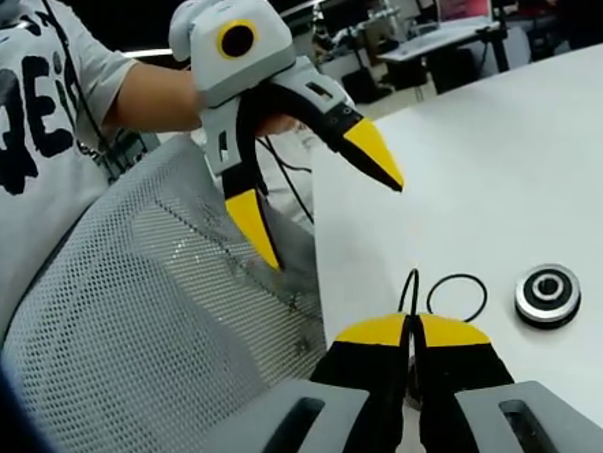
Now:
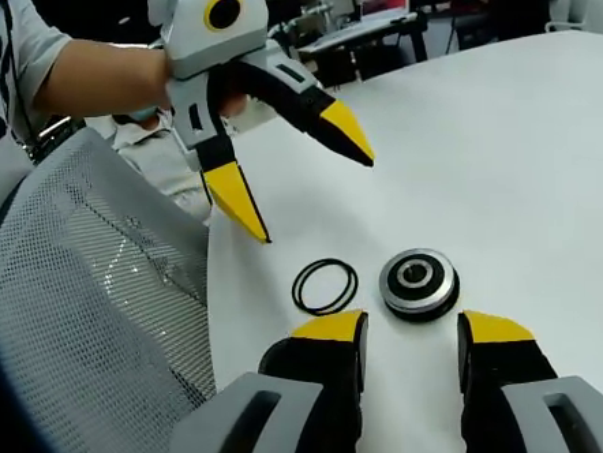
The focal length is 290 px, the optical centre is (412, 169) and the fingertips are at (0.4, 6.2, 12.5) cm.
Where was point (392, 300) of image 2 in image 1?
[524, 309]
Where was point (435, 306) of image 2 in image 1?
[563, 316]
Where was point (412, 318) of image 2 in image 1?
[541, 326]
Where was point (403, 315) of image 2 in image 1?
[533, 323]
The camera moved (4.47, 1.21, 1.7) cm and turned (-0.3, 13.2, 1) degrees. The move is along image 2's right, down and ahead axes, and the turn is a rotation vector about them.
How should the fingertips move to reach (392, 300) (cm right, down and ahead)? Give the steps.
Match in image 1: (524, 309)
Lens distortion: too large to triangulate
Depth by eye ≈ 13.9 cm
Right of the camera ≈ -1.0 cm
Down from the camera ≈ 6.8 cm
Offset = (right, down, depth) − fingertips = (-1.0, 6.8, 13.9) − (0.4, 6.2, 12.5) = (-1.4, 0.6, 1.4) cm
Between the fingers? maybe
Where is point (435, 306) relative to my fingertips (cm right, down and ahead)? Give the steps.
Match in image 1: (563, 316)
Lens distortion: too large to triangulate
Depth by eye ≈ 13.5 cm
Right of the camera ≈ 1.2 cm
Down from the camera ≈ 6.9 cm
Offset = (right, down, depth) − fingertips = (1.2, 6.9, 13.5) − (0.4, 6.2, 12.5) = (0.8, 0.7, 1.0) cm
Between the fingers? maybe
